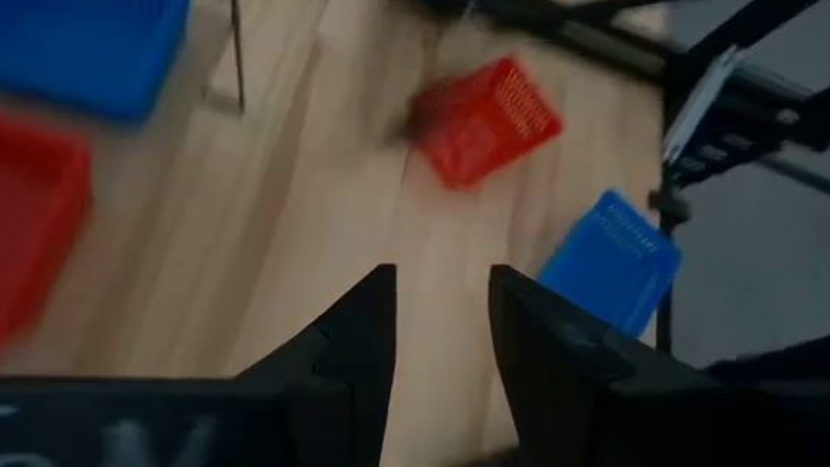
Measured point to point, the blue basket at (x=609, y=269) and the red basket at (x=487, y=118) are 232 mm apart.
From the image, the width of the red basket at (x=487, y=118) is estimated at 150 mm.
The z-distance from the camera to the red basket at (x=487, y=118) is 588 mm.
